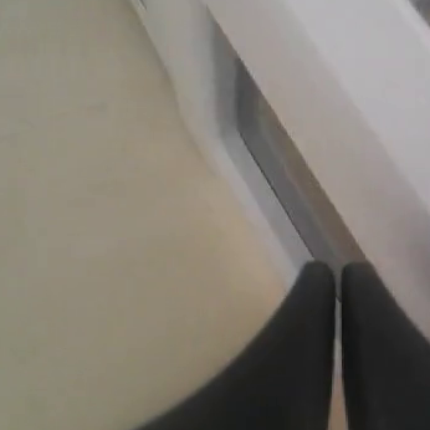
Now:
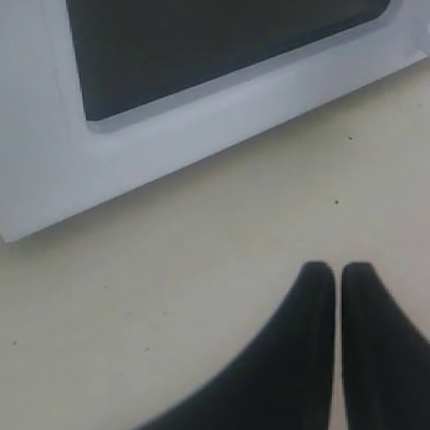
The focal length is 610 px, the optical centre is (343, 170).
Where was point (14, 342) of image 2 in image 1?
[204, 211]
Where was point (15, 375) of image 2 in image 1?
[207, 240]
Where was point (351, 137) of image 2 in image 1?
out of view
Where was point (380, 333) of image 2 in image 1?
on the gripper
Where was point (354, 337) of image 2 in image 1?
on the gripper
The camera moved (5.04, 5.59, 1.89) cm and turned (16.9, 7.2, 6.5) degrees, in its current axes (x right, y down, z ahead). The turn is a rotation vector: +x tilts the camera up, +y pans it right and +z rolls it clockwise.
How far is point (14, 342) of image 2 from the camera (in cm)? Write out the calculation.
In image 1: (204, 211)
Lens distortion: too large to triangulate
Depth by eye ≈ 32.8 cm
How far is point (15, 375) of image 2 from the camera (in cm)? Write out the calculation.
In image 1: (207, 240)
Lens distortion: too large to triangulate
Depth by eye ≈ 31.7 cm
